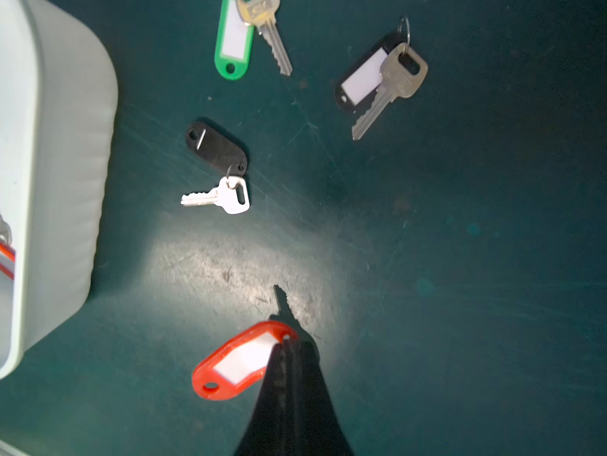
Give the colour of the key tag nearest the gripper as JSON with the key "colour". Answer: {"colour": "red"}
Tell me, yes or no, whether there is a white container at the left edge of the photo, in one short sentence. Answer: Yes, a white container is at the left edge.
Along the viewing direction, how far away is the worktop at <469, 276>? I need it in cm. Just the number. Answer: 17.7
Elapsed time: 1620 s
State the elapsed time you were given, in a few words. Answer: 1620 seconds elapsed
Say the depth of the spot at pixel <299, 206>. I need it in cm. Just the number. Answer: 17.6
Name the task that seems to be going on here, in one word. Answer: Sorting
What is the distance between the camera and the red-tagged key at <240, 368>? I need it in cm. Just the number. Answer: 15.9
Can you estimate how far the spot at pixel <116, 418> is from the spot at pixel <385, 220>? I need it in cm. Just the number. Answer: 30.9
